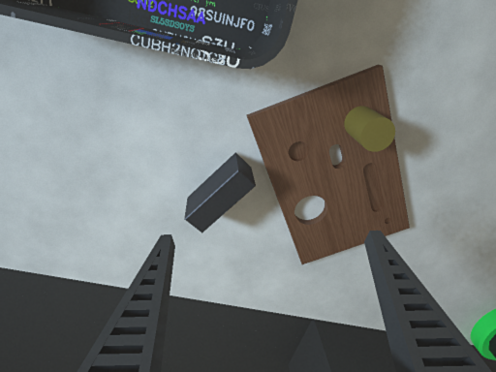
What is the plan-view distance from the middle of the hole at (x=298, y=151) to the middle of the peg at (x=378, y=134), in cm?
6.2
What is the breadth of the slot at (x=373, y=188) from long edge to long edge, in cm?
1.4
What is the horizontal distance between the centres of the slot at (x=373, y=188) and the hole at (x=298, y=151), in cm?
9.2
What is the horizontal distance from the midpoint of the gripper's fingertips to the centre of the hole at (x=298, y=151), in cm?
6.5
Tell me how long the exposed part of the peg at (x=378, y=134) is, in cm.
3.9
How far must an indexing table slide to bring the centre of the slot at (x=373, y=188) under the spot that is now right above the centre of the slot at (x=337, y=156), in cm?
5.6
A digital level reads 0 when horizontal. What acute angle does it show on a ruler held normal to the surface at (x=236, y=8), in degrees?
90
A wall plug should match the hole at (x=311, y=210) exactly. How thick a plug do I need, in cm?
3.5
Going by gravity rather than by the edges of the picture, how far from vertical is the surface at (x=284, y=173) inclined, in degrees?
90
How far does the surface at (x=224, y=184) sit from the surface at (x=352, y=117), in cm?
12.7
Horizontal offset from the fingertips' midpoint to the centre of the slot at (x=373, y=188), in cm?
15.7
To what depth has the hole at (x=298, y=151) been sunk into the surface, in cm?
0.6
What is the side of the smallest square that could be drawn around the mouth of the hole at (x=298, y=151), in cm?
2.0
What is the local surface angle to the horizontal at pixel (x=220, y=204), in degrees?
0
